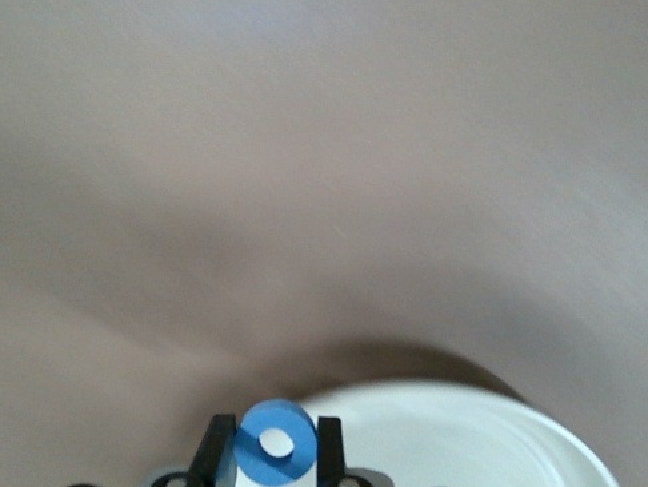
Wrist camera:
[request] Report the point-to-point distance between the beige plate at (523, 471) and the surface at (214, 156). Reply in plain English.
[reply] Around 18.8 cm.
[request] Find the depth of the surface at (14, 190). Reply in plain English.
[reply] Roughly 19.4 cm.
[request] Any idea how far the surface at (470, 271) is from the surface at (71, 304)? Reply in plain English.
[reply] Somewhere around 16.2 cm.
[request] For the beige plate at (523, 471) and the surface at (214, 156), whose distance to the camera is larger? Reply in plain English.
[reply] It would be the beige plate at (523, 471).
[request] Please tell me the depth of the surface at (642, 282) as seen from the camera. Reply in plain English.
[reply] Maybe 21.2 cm.
[request] From this vantage point, how far off is the surface at (220, 363)? Reply in plain English.
[reply] Its depth is about 21.6 cm.
